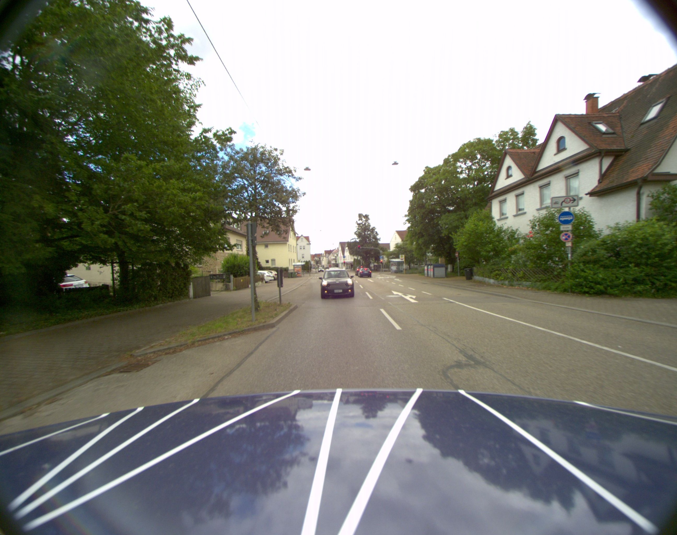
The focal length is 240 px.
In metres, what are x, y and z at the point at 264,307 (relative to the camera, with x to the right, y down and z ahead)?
(-3.08, 1.54, 9.78)

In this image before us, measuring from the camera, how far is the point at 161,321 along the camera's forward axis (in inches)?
312

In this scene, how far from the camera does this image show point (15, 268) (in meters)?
4.98

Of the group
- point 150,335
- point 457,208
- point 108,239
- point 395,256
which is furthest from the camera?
point 395,256

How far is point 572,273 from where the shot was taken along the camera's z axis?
1007cm

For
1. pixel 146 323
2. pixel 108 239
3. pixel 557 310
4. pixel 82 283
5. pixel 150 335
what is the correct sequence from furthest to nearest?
1. pixel 82 283
2. pixel 557 310
3. pixel 146 323
4. pixel 108 239
5. pixel 150 335

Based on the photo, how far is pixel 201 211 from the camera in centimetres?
591

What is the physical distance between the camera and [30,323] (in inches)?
252

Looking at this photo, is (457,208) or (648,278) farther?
(457,208)

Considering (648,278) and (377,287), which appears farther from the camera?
(377,287)

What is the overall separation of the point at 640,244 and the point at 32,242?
711 inches

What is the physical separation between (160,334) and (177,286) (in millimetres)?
5370

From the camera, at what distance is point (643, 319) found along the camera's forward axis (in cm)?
687

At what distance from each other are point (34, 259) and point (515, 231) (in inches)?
912

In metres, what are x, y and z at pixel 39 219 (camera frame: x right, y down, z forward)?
(-6.85, -1.16, 5.43)

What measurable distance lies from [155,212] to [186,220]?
710 millimetres

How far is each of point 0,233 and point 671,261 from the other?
19550mm

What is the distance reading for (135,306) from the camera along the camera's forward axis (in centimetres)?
934

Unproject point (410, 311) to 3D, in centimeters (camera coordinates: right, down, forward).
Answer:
(271, 157, 906)

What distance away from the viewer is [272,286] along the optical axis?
2319 centimetres

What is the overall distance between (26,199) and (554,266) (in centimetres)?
1857

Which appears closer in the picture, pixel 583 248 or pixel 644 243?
pixel 644 243

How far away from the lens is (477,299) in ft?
39.8
